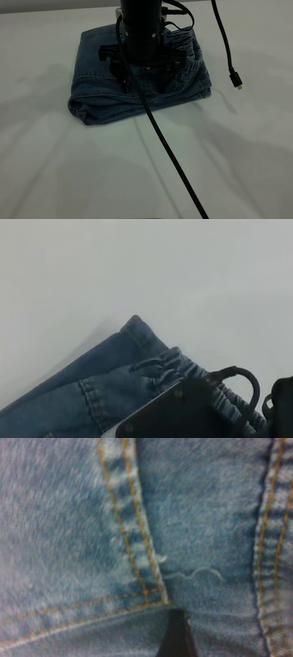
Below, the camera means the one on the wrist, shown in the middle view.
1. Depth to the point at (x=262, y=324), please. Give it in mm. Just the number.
477
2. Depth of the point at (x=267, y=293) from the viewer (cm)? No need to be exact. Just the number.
49
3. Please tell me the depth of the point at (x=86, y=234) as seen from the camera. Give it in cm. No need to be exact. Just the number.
49
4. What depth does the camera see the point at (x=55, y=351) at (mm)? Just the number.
442
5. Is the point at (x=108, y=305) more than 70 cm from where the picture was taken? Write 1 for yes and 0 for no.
0
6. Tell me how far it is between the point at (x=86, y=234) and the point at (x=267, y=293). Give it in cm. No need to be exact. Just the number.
16
